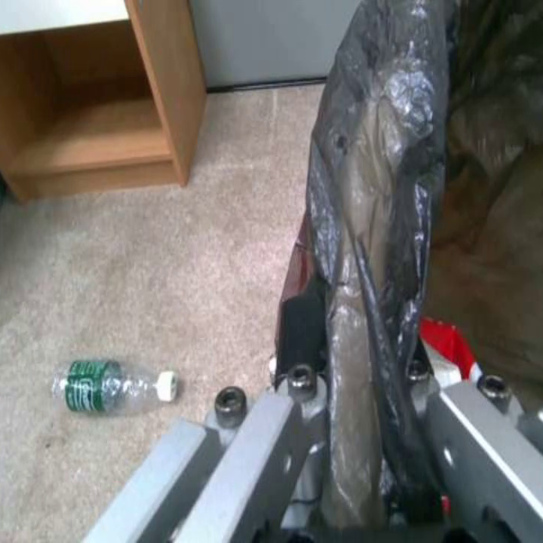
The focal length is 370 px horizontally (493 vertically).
The actual length of the green-labelled bottle is close to 20.4 cm.
From the viewpoint of this photo, the green-labelled bottle is 58.0 cm away.
